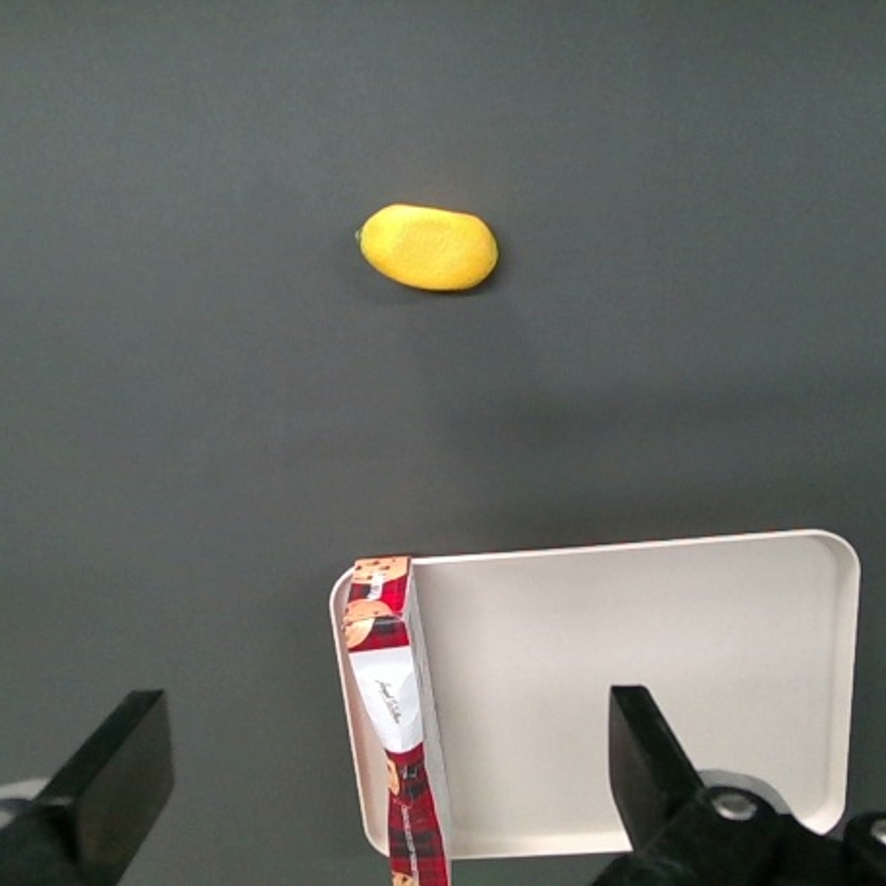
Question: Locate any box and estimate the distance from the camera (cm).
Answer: (x=394, y=731), 47.2 cm

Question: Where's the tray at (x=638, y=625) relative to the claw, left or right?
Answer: right

